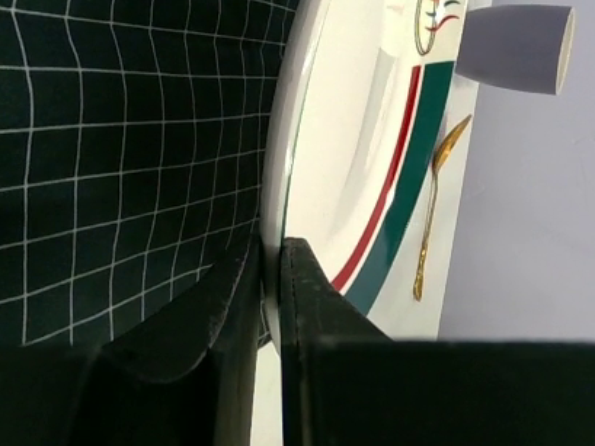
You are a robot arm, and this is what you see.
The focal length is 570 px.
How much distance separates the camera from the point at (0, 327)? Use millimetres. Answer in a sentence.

Relative to the camera, the point at (0, 327) sits at a depth of 161 millimeters.

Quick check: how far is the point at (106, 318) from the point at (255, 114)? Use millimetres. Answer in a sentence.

The Euclidean distance from the point at (106, 318) to the point at (255, 114) measures 108 millimeters.

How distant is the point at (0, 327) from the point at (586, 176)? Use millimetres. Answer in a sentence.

The direct distance between the point at (586, 176) and the point at (0, 327) works out to 713 millimeters.

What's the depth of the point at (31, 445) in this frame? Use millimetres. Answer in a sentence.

The z-distance from the camera to the point at (31, 445) is 33 millimeters.

